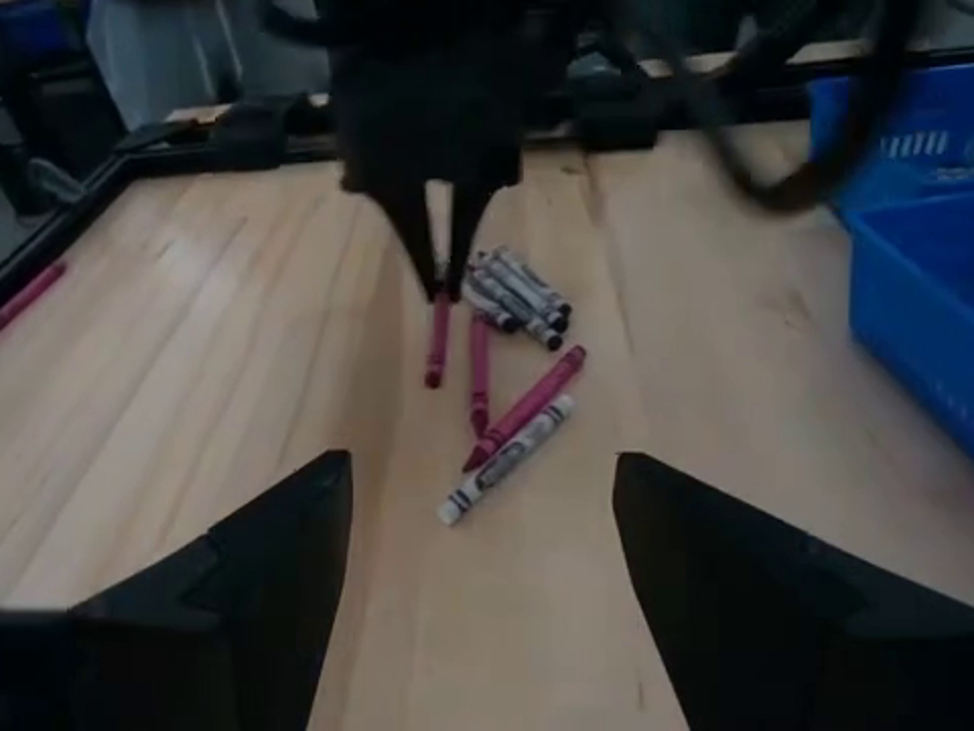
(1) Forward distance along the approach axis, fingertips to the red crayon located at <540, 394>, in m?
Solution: 0.181m
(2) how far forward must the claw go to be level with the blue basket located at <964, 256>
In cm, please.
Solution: 20.4cm
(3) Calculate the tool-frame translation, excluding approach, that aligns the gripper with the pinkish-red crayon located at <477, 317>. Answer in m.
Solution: 0.014m to the right / 0.038m down
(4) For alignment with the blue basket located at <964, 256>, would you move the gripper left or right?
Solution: right
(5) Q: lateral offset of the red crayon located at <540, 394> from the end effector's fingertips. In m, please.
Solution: 0.039m to the right
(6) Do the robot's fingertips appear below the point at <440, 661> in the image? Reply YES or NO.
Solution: NO
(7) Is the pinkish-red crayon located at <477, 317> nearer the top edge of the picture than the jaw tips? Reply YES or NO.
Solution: YES
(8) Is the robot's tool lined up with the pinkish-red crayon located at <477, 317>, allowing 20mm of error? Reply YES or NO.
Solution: NO
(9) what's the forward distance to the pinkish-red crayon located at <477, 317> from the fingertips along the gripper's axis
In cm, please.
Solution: 24.3cm
